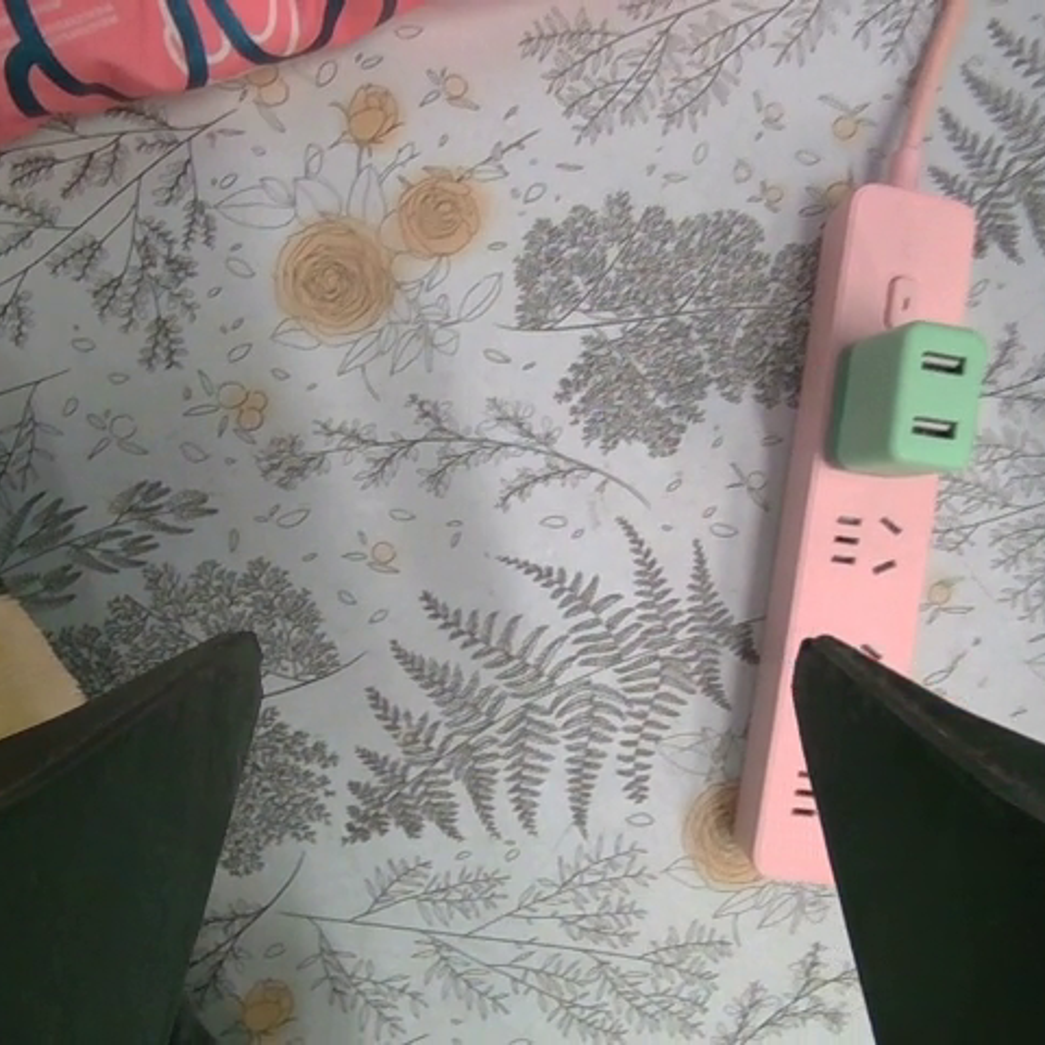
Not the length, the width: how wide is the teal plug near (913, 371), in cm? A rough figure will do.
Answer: 4cm.
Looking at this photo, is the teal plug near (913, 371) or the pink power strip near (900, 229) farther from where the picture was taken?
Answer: The pink power strip.
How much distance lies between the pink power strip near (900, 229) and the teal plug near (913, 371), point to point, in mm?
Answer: 73mm.
